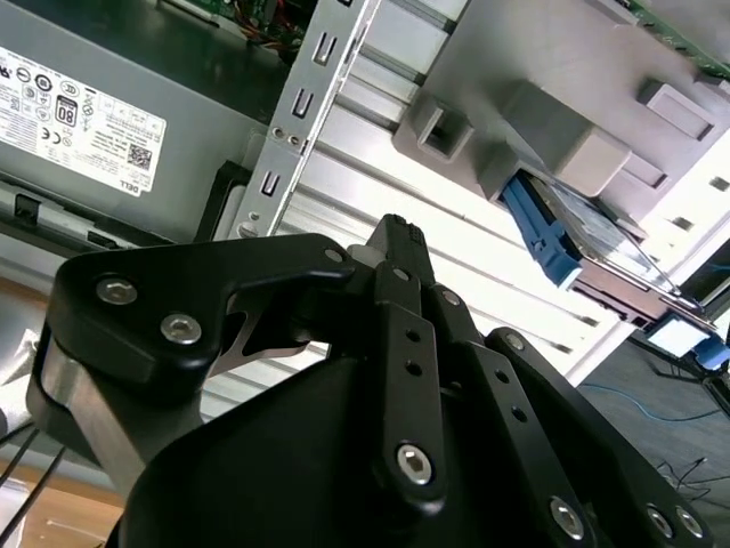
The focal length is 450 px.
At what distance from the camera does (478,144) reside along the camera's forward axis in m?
0.350

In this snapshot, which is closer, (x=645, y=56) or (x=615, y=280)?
(x=615, y=280)

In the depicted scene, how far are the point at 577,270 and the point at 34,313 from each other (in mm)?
483

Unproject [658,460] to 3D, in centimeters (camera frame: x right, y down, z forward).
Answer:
(116.0, 74.5, 175.7)

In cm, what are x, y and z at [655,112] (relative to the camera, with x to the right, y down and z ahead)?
(21.2, -11.6, 32.6)

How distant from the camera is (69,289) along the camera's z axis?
0.235 ft

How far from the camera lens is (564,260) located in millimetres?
229

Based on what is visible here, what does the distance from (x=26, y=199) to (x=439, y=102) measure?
258 mm

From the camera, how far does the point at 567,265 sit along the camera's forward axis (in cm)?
22.7

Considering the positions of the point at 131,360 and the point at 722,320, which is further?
the point at 722,320

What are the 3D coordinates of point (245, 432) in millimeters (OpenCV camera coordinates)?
(-17, 24, 66)

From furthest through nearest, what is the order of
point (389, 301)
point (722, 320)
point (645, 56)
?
point (722, 320) → point (645, 56) → point (389, 301)

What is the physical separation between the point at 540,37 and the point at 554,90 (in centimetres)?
3.9

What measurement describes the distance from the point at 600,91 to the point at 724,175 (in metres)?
0.137

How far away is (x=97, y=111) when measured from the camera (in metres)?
0.197

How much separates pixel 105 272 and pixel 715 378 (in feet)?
4.552

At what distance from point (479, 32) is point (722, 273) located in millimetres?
1336

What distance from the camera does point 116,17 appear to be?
0.224 meters

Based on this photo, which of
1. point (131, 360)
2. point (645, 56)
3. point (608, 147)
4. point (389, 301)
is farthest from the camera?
point (645, 56)

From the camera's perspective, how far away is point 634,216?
37.5cm

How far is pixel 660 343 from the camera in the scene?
0.829 feet

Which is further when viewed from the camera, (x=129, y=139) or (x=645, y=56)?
(x=645, y=56)

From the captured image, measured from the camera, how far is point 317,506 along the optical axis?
0.199ft
